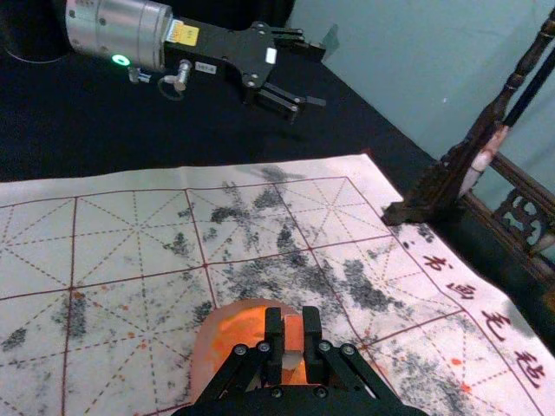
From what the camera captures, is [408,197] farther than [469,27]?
No

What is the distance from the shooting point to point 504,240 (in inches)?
11.41

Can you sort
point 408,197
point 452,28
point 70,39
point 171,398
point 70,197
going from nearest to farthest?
point 171,398, point 70,39, point 70,197, point 408,197, point 452,28

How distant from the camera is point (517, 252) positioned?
0.277m

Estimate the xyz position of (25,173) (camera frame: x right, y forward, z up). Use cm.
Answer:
(-23.9, 32.4, 3.3)

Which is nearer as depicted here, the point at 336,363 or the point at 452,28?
the point at 336,363

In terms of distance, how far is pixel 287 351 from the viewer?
0.154 metres

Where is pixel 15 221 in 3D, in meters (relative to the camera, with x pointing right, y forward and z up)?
(-0.216, 0.281, -0.011)

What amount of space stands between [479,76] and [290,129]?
248 millimetres

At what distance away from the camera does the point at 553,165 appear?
0.359m

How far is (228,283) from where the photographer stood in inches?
10.78

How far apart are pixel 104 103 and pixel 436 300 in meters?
0.448

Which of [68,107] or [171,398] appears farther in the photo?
[68,107]

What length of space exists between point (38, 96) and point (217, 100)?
229 millimetres

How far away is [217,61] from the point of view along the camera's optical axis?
0.293 meters

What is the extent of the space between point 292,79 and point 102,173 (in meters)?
0.411

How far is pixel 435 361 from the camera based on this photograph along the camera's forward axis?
0.805 ft

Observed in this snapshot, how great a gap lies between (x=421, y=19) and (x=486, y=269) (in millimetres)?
373

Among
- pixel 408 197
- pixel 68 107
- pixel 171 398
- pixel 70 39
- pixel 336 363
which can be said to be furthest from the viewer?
pixel 68 107

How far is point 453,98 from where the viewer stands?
18.06 inches

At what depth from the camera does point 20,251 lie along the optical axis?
10.30 inches

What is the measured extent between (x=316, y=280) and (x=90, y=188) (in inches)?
9.02

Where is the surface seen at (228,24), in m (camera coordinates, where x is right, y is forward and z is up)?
(-0.119, 0.861, 0.466)
